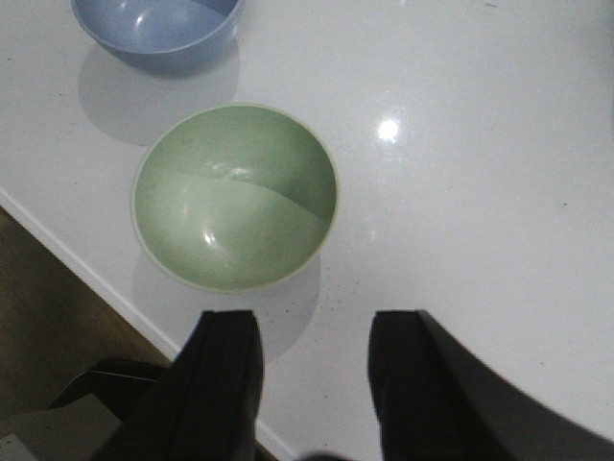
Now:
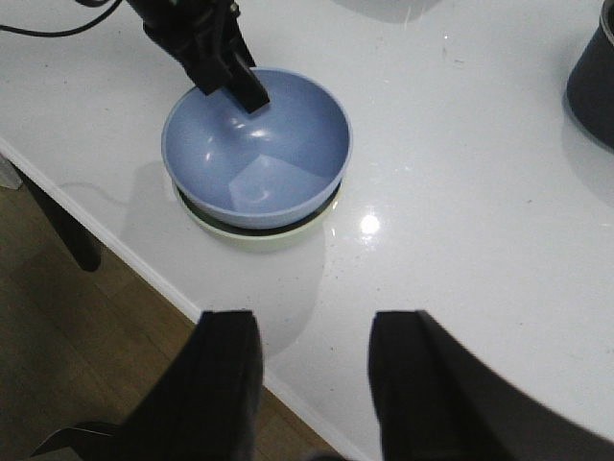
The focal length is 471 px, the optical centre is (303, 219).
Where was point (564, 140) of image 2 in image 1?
[613, 115]
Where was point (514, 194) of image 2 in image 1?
[549, 190]
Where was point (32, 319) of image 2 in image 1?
[47, 261]
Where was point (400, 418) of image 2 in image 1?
on the gripper
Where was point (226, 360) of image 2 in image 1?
on the gripper
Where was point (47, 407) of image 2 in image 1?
[71, 346]
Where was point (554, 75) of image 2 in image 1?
[606, 24]
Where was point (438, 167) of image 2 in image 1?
[461, 157]
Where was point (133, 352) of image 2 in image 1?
hidden
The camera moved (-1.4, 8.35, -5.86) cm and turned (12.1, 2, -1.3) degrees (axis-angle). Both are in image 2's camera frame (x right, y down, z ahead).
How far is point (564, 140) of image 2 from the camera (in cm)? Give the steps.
In image 1: (613, 115)
Lens distortion: small
Without the rotation = (613, 115) rotated by (-12.1, -2, 1.3) degrees = (585, 224)
Shift in y = 224 - 140 = 84 px
Pixels from centre = 224 - 219 = 5 px
Depth = (focal length × move down - pixels from centre × move ahead) / shift = (471 × 8.35 - 5 × (-5.86)) / 84 = (3932.85 - (-29.3)) / 84 = 3962.15 / 84 = 47.2 cm
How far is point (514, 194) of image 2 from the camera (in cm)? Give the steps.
In image 1: (549, 190)
Lens distortion: small
Without the rotation = (549, 190) rotated by (-12.1, -2, 1.3) degrees = (530, 295)
Shift in y = 295 - 194 = 101 px
Pixels from centre = 295 - 219 = 76 px
Depth = (focal length × move down - pixels from centre × move ahead) / shift = (471 × 8.35 - 76 × (-5.86)) / 101 = (3932.85 - (-445.36)) / 101 = 4378.21 / 101 = 43.3 cm
